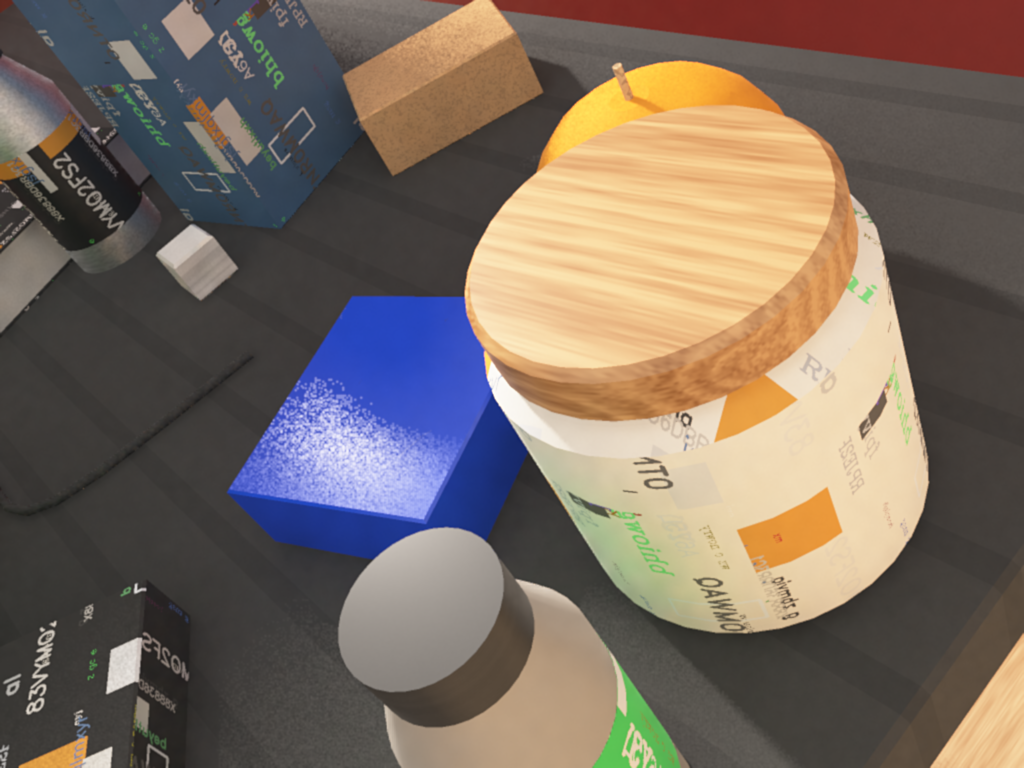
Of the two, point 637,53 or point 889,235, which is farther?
point 637,53

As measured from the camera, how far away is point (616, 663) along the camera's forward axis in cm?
19.7

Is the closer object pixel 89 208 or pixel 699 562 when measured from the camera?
pixel 699 562

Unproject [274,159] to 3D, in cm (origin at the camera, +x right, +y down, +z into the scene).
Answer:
(-10.3, -9.8, 45.6)

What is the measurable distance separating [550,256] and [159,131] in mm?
295

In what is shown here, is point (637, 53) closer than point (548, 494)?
No

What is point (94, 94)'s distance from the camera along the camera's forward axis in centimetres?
45.5

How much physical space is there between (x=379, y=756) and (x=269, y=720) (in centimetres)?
3.9

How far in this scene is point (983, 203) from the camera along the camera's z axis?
307 mm

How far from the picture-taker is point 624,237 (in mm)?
210

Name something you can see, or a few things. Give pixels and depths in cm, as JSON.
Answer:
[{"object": "box", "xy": [385, 434], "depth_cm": 30.2}, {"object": "cube", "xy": [197, 261], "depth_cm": 44.2}]

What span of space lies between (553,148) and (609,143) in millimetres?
62

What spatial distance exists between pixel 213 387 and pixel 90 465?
0.056 metres

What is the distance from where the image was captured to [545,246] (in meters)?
0.219

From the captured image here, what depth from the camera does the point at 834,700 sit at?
229mm

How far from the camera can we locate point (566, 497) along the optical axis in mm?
231

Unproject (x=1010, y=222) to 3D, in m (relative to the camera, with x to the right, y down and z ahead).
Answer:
(0.142, -0.046, 0.298)

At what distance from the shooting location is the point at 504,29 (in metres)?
0.436
